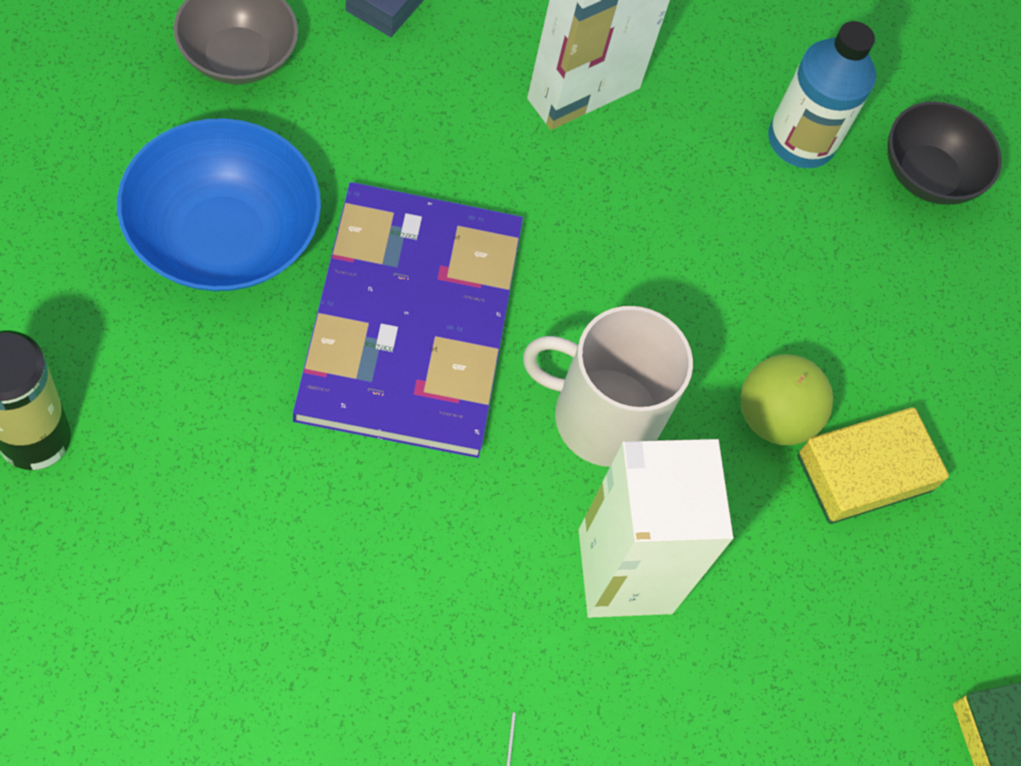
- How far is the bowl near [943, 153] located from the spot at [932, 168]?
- approximately 0.02m
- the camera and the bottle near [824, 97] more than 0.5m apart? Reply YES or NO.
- YES
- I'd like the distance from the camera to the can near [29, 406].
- approximately 1.00m
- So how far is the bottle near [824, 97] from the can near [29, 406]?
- approximately 0.68m
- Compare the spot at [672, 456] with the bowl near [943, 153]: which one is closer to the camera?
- the spot at [672, 456]
